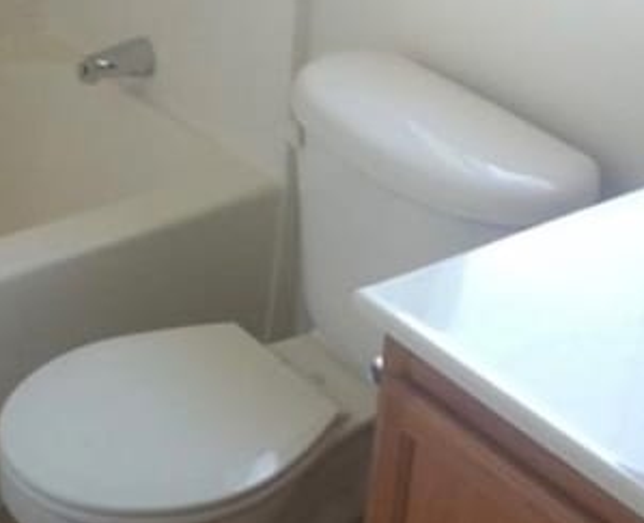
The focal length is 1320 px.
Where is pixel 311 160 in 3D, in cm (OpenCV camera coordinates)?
(-1, -13, 171)

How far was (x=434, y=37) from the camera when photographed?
5.80ft

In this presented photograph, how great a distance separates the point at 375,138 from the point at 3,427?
1.87 feet

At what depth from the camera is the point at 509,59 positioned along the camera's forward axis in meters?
1.68

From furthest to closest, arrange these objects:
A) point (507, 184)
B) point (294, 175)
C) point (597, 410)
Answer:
1. point (294, 175)
2. point (507, 184)
3. point (597, 410)

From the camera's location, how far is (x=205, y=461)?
1.55 metres

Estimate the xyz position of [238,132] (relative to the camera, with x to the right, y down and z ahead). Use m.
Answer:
(-0.13, -0.21, 2.12)

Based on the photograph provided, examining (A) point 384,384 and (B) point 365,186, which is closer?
(A) point 384,384

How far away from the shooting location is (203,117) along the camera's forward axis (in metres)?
2.18

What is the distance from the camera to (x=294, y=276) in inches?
85.8

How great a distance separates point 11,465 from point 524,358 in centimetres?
74

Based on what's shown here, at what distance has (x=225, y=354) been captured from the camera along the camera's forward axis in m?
1.74

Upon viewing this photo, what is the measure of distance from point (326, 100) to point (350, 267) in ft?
0.71

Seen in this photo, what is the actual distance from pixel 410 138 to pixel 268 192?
1.77 feet

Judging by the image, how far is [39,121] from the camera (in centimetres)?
249

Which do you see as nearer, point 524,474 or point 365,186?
point 524,474

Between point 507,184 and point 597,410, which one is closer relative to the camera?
point 597,410

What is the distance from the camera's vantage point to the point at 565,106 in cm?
163

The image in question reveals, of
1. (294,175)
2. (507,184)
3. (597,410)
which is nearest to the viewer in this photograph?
(597,410)

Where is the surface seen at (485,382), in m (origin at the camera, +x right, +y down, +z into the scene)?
(0.13, 0.09, 1.03)

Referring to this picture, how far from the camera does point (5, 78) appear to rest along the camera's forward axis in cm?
246

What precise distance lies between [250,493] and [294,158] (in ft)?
2.17

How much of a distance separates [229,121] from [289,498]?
0.72 meters
